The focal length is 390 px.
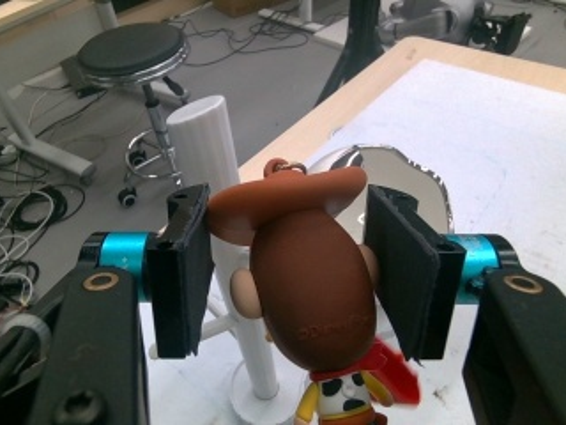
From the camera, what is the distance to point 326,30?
2.098m

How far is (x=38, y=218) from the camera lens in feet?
4.256

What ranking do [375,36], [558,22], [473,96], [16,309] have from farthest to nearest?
[558,22] → [375,36] → [16,309] → [473,96]

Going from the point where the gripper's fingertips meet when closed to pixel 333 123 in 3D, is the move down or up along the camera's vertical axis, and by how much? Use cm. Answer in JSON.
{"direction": "up", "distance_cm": 13.9}

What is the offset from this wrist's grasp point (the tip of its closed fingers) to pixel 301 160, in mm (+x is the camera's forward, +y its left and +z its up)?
(401, -22, 77)

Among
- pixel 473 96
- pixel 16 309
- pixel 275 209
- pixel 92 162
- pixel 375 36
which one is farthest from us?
pixel 92 162

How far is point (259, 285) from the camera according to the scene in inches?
3.69

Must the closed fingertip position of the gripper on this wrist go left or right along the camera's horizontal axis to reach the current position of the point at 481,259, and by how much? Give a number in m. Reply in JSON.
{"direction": "right", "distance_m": 0.041}

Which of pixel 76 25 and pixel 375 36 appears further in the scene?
pixel 76 25

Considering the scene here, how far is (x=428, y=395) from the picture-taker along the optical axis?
0.300 meters

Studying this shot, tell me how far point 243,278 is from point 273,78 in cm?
187.6

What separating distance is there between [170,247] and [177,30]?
3.867ft

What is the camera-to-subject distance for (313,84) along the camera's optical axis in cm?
179.9

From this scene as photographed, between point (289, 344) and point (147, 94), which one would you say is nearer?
point (289, 344)

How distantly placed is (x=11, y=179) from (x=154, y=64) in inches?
35.91

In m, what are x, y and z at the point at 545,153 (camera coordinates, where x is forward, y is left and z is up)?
(0.483, -0.315, 0.071)

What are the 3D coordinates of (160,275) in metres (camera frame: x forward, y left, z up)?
(0.079, 0.026, -0.013)

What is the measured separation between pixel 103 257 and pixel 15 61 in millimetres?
1774

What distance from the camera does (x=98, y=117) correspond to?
5.656 feet

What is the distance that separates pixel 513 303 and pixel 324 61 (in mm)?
2032

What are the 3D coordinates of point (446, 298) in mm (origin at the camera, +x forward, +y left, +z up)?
(81, -33, -18)

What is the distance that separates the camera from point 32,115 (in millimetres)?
1768

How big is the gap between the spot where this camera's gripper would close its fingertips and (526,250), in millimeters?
362

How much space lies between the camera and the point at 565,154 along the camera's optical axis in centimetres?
48.0

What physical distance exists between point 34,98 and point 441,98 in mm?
2042

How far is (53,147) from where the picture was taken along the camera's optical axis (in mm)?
1465

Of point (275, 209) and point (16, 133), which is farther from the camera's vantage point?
point (16, 133)
